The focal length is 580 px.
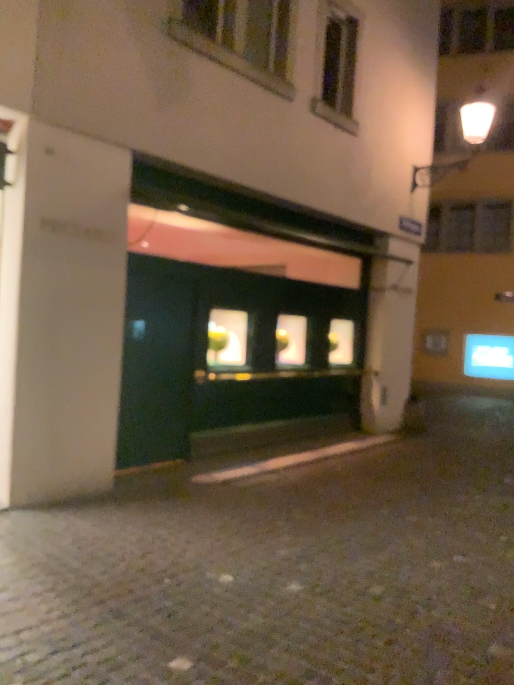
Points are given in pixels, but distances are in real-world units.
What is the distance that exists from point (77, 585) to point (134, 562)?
1.45 ft

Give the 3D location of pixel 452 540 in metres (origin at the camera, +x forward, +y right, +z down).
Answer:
(4.34, 1.47, 1.54)

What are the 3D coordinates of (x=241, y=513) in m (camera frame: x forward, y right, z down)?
(4.82, -0.12, 1.49)

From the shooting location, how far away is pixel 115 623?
119 inches

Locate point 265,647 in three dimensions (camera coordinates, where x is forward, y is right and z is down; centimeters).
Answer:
(280, 4, 151)

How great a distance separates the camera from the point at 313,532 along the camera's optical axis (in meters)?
4.45

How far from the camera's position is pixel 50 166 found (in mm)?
4836

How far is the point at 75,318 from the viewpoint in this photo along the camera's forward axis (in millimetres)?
4883

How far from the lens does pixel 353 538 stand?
4344 mm

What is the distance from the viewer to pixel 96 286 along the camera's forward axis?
197 inches

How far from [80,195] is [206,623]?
350 cm

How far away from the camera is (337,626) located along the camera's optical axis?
3.02m

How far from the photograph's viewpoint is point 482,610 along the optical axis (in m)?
3.31

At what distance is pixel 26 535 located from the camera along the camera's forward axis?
4.09 m
